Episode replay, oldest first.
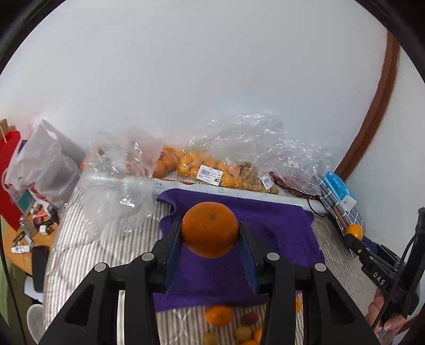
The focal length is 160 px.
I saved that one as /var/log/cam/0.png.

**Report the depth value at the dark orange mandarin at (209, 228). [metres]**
approximately 0.102 meters

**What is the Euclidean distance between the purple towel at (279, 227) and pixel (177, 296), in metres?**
approximately 0.271 meters

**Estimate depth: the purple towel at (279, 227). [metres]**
approximately 0.349 meters

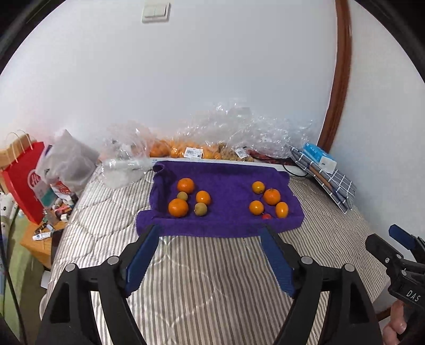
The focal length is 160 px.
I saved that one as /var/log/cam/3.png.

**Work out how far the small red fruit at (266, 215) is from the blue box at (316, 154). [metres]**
approximately 0.390 meters

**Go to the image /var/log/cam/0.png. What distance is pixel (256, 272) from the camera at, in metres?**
approximately 0.068 meters

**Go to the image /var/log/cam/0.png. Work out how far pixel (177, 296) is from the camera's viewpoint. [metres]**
approximately 0.179 meters

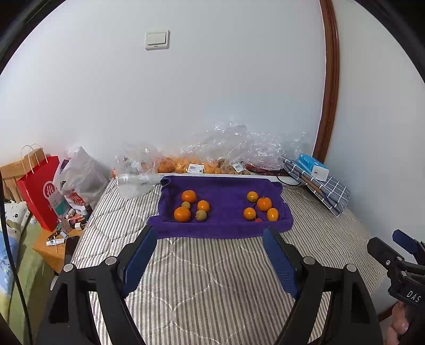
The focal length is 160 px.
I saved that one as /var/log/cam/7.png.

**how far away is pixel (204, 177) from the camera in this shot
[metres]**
approximately 0.522 meters

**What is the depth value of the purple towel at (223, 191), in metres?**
approximately 0.512 meters

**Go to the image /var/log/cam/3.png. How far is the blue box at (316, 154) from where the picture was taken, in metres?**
approximately 0.525 meters

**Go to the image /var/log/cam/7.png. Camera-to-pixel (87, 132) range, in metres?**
approximately 0.531 meters

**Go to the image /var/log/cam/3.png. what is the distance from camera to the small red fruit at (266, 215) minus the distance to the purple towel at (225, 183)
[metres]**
approximately -0.104 meters

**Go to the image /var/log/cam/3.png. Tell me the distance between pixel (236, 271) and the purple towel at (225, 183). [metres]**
approximately 0.242 meters

